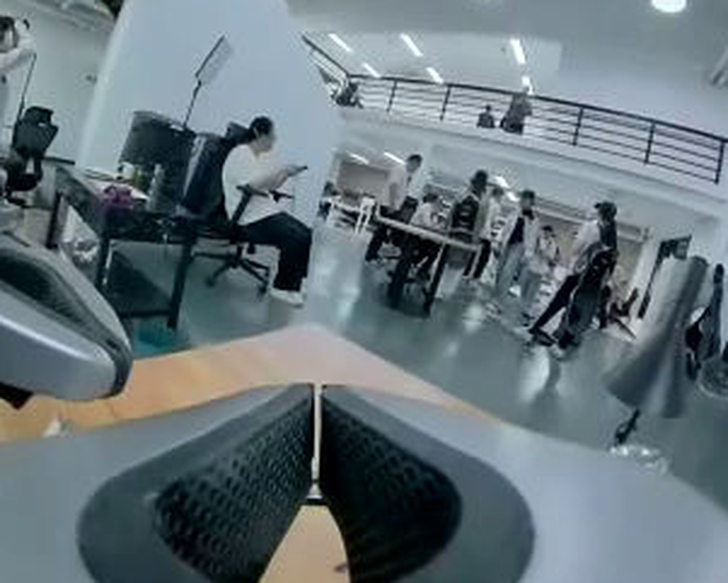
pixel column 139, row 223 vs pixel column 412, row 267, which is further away pixel column 412, row 267
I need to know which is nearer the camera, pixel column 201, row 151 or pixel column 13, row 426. pixel column 13, row 426
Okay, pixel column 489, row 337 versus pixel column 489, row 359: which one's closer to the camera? pixel column 489, row 359
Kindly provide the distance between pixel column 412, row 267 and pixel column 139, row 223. 8.4 ft
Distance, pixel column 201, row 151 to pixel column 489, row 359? 9.8 ft
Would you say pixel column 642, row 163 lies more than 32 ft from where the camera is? no
